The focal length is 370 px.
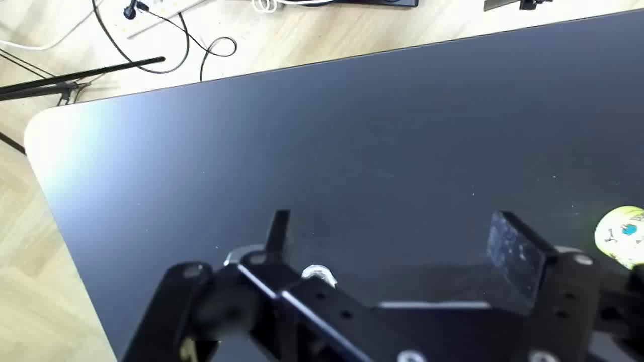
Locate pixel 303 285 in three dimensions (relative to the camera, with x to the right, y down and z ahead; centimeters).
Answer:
(-0.5, 2.6, 9.5)

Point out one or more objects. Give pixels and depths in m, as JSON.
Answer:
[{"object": "mug", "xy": [621, 234], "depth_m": 0.530}]

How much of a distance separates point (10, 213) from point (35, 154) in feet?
3.852

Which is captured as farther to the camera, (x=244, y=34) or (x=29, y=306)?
(x=29, y=306)

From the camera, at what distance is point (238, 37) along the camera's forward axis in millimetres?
1179

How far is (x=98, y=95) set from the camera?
1.207 metres

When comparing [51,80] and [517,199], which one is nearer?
[517,199]

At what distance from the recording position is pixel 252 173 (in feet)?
1.666

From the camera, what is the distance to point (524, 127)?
20.10 inches

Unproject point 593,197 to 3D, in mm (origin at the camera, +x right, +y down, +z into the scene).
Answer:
(403, 22, 553)

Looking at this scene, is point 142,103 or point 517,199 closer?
point 142,103

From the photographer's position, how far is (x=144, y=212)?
0.518 meters

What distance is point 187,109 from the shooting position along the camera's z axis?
1.567ft

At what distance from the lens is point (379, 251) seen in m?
0.556

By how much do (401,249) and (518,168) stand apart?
204mm

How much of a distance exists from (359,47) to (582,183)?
0.853 meters

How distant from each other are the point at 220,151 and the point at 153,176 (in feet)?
0.325

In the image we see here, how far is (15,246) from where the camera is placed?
139.8 cm
